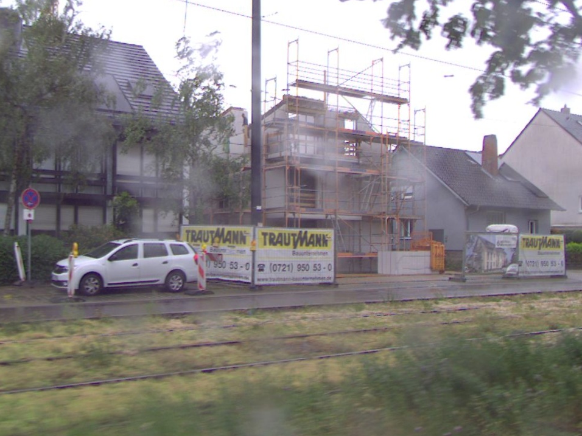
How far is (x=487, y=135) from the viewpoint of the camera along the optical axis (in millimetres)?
44573

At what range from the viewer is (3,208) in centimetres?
2208

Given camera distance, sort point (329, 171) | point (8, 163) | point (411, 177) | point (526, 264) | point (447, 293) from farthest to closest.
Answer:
1. point (411, 177)
2. point (329, 171)
3. point (526, 264)
4. point (8, 163)
5. point (447, 293)

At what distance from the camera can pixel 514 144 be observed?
5466 centimetres

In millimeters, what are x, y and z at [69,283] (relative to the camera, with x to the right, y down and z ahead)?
(-5660, 1627, 14672)

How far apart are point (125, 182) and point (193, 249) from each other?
344 inches

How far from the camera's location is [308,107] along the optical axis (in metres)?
32.0

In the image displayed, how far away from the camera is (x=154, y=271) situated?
1719 centimetres

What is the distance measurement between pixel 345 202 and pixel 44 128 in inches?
798

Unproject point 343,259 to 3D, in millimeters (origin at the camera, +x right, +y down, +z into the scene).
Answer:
(2689, 2170, 33723)

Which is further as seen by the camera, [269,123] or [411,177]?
[411,177]

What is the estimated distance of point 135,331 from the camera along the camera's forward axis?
9500mm

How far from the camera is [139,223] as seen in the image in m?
25.7

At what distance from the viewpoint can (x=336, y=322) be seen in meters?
11.3

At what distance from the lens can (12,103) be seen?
52.0 ft

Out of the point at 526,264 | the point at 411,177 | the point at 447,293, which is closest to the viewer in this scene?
the point at 447,293

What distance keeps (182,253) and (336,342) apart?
9706 mm

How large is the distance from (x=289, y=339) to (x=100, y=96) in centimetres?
1392

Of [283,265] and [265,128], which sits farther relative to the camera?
[265,128]

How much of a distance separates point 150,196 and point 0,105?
987 cm

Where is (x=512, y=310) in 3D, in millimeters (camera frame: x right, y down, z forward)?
(4569, 1873, 13606)

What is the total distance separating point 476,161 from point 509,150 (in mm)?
11342

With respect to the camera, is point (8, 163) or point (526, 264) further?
point (526, 264)
